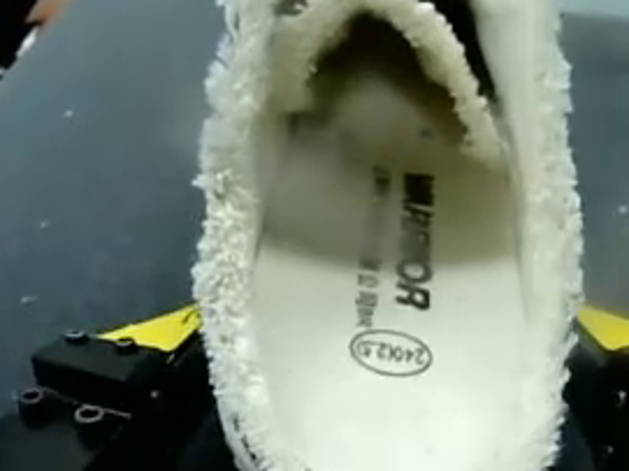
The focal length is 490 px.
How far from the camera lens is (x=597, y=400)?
3.08 inches

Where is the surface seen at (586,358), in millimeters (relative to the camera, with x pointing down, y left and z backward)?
(26, -51, -84)

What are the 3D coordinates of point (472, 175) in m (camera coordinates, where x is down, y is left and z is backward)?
(-0.016, -0.044, -0.133)

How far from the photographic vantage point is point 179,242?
157mm

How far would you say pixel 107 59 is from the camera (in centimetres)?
23.8

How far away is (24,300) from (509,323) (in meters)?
0.14

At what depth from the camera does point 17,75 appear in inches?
9.11

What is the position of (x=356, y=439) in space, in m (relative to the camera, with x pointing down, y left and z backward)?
(0.038, -0.006, -0.086)

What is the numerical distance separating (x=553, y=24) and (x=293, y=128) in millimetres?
80

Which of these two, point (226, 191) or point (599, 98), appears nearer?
point (226, 191)

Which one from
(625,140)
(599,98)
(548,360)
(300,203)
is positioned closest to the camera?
(548,360)

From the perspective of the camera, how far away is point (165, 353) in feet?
0.29

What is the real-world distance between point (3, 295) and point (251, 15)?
122mm

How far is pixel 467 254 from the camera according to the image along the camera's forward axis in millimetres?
118

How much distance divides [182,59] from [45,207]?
111mm

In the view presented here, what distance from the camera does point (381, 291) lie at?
11.4 cm

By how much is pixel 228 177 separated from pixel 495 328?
65 millimetres

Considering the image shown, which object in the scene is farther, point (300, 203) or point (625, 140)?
point (625, 140)

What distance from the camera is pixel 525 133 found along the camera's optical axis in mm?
96

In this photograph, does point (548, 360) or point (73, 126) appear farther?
point (73, 126)

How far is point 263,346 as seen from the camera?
10.0 cm

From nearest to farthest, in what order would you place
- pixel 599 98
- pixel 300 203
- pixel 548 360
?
pixel 548 360 < pixel 300 203 < pixel 599 98
